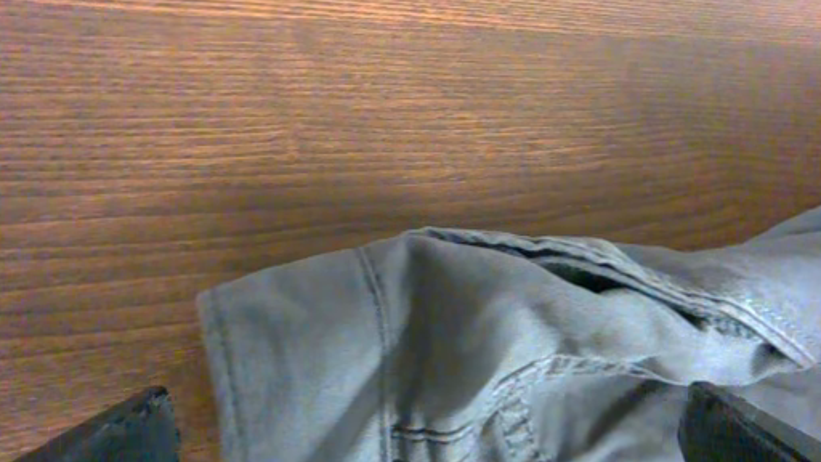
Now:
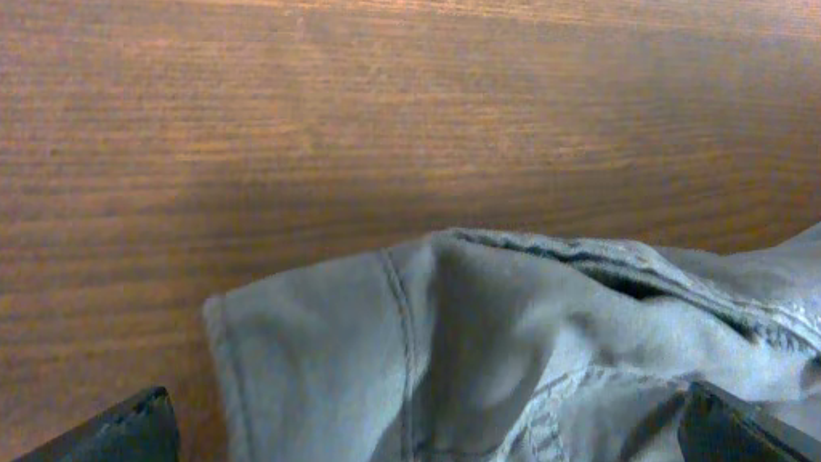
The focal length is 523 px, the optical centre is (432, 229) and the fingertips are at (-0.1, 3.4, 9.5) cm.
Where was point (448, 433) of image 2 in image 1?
[421, 416]
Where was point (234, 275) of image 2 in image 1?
[226, 270]
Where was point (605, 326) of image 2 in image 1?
[565, 316]
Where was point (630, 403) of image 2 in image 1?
[597, 389]
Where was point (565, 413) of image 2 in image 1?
[535, 399]
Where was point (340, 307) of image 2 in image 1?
[321, 299]
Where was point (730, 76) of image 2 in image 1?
[701, 80]
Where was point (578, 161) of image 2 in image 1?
[553, 163]
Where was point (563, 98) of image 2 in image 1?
[539, 103]
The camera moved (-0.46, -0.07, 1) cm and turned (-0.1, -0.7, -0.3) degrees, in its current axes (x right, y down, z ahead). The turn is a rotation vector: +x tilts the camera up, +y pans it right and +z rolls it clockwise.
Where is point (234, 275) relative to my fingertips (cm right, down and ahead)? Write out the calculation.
Match in image 1: (226, 270)
Lens distortion: small
With the camera's turn undone = (226, 270) rotated by (0.1, 0.7, 0.3) degrees = (233, 268)
Disparity in y = 268 - 275 = -7 px, too small to triangulate
Estimated depth: about 14.4 cm
Right of the camera = (x - centre x) * depth / focal length = (234 - 432) * 14.4 / 523 = -5.5 cm
Down from the camera = (y - centre y) * depth / focal length = (275 - 229) * 14.4 / 523 = 1.3 cm
From the fingertips = (right, down, depth) - fingertips = (-5.5, 1.3, 14.4) - (-0.1, 3.4, 9.5) = (-5.4, -2.1, 4.9) cm
Between the fingers? no
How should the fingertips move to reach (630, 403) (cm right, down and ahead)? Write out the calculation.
Match in image 1: (597, 389)
Lens distortion: small
With the camera's turn undone = (597, 389) rotated by (0.1, 0.7, 0.3) degrees = (603, 390)
Disparity in x = 603 - 630 = -27 px
Pixels from centre = 603 - 432 = 171 px
Depth = (focal length * move right - pixels from centre * move ahead) / disparity = (523 * (-0.46) - 171 * 1) / (-27) = (-240.58 - 171) / (-27) = -411.58 / (-27) = 15.2 cm
Right of the camera = (x - centre x) * depth / focal length = (630 - 432) * 15.2 / 523 = 5.8 cm
Down from the camera = (y - centre y) * depth / focal length = (403 - 229) * 15.2 / 523 = 5.1 cm
From the fingertips = (right, down, depth) - fingertips = (5.8, 5.1, 15.2) - (-0.1, 3.4, 9.5) = (5.9, 1.7, 5.7) cm
Between the fingers? no
